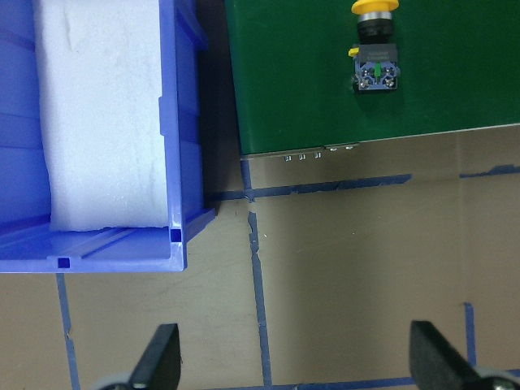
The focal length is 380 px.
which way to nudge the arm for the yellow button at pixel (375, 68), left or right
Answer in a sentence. To line up with the yellow button at pixel (375, 68), the gripper must shift right.
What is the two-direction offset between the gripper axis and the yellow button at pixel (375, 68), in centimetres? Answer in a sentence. To center the yellow button at pixel (375, 68) on the tool axis, the gripper moves 8.7 cm to the right and 15.0 cm up.
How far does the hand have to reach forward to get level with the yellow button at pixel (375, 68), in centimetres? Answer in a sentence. The approach depth from the fingertips to the yellow button at pixel (375, 68) is about 19.3 cm.
